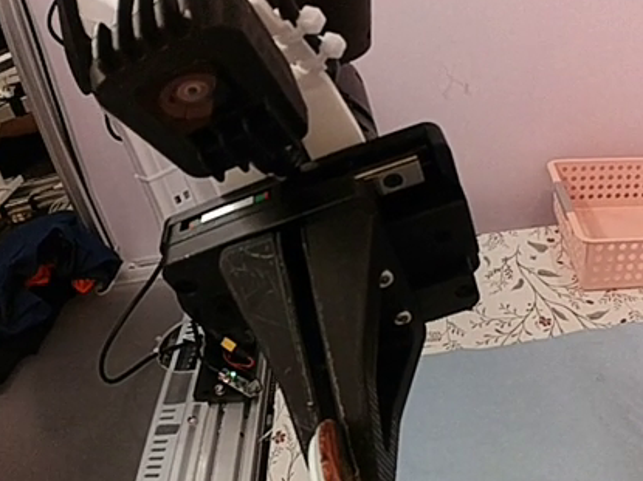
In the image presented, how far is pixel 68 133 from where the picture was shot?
72.4 cm

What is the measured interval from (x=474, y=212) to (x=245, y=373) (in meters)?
0.424

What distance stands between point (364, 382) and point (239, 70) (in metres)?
0.079

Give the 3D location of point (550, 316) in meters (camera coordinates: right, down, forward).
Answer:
(0.268, 0.087, 0.575)

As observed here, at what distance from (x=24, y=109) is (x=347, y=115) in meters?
0.846

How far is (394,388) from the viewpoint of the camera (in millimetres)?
156

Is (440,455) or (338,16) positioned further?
(440,455)

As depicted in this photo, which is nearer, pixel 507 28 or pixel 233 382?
pixel 233 382

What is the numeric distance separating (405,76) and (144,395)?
0.521m

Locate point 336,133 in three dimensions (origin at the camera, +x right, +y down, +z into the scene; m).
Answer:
(0.005, -0.034, 0.165)

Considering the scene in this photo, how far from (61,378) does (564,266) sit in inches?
27.21

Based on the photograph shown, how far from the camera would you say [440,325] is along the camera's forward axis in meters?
0.602

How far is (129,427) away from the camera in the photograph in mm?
555

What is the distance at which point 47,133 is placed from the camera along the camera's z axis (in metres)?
0.705

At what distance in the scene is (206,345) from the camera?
0.617 m

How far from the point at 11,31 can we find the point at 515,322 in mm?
767

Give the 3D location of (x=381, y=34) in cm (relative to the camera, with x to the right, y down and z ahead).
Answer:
(7.4, -26.4, 64.0)

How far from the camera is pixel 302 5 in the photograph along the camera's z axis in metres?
0.183

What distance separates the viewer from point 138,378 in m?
0.621

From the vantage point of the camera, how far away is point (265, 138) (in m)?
0.128

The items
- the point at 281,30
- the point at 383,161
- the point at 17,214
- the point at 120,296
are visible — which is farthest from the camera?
the point at 17,214

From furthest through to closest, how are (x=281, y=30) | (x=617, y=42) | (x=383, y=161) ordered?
(x=617, y=42) > (x=383, y=161) > (x=281, y=30)

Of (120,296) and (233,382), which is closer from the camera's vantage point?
(233,382)
